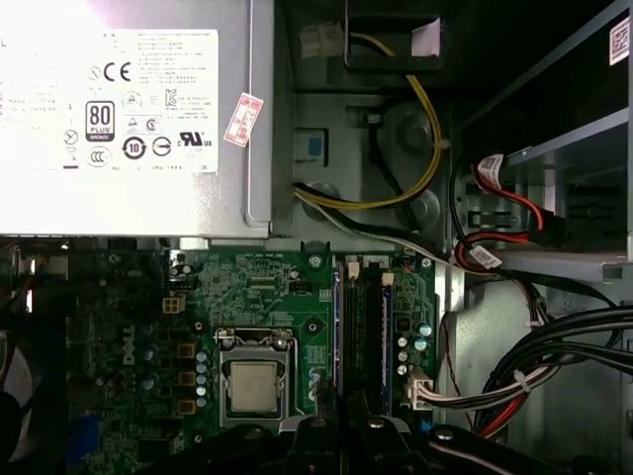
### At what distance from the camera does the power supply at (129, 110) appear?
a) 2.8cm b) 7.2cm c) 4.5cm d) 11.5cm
d)

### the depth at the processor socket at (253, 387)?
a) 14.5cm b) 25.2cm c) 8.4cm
b)

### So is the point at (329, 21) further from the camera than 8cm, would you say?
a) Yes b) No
a)

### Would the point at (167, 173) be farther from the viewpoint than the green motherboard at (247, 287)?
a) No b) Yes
a)

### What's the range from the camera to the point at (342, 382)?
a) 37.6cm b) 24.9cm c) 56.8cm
b)

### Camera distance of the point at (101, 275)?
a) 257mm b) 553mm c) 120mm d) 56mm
a)

